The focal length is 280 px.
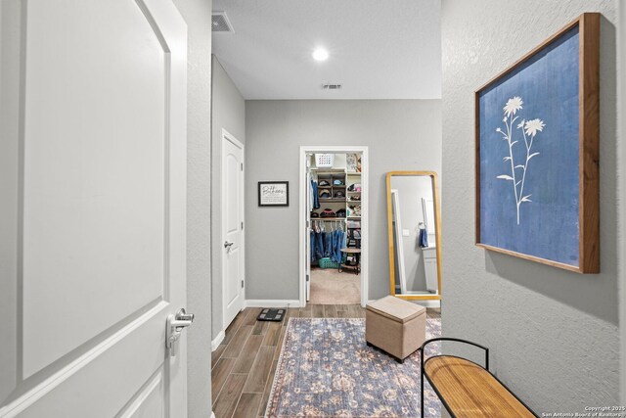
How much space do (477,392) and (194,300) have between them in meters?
1.24

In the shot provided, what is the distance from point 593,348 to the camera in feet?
2.24

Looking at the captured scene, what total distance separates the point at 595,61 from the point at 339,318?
303 centimetres

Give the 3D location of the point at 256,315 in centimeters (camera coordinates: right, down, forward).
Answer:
(-68, 128, 330)

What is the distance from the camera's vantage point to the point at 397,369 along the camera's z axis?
87.3 inches

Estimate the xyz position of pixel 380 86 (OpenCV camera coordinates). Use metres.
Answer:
(0.78, -1.41, 3.17)

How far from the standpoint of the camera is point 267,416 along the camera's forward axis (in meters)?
1.72

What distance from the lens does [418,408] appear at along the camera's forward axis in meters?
1.79

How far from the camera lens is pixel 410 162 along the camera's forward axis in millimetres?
3578

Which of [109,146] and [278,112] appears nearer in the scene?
[109,146]

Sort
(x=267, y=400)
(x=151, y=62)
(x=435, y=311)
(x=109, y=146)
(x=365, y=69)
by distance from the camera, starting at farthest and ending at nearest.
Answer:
1. (x=435, y=311)
2. (x=365, y=69)
3. (x=267, y=400)
4. (x=151, y=62)
5. (x=109, y=146)

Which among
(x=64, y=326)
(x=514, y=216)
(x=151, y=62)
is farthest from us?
(x=514, y=216)

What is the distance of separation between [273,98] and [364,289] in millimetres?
2716

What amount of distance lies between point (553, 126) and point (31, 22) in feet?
3.87

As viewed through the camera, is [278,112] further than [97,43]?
Yes

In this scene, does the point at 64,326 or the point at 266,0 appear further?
the point at 266,0

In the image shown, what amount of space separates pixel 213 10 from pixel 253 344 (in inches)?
109

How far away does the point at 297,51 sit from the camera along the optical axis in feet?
8.04

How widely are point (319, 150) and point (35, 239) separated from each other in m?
3.26

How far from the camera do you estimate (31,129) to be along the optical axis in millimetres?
447

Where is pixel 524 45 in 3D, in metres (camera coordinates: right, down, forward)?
(0.69, -0.54, 0.90)

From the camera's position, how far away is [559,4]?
77 cm

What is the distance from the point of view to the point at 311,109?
356cm
